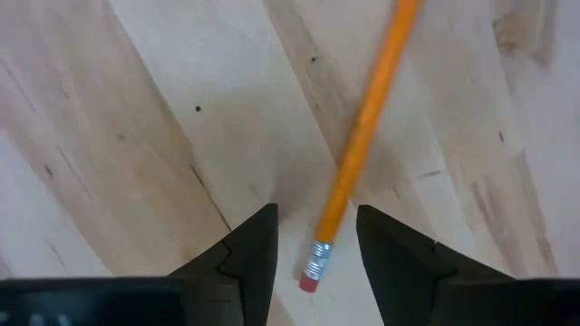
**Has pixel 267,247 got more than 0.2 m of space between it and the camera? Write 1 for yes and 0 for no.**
0

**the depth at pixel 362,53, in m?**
I'd say 0.110 m.

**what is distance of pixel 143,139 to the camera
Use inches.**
Depth: 3.6 in.

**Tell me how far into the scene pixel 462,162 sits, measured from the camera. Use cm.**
12.8 cm, roughly.

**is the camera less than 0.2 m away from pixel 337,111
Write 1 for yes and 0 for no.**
1

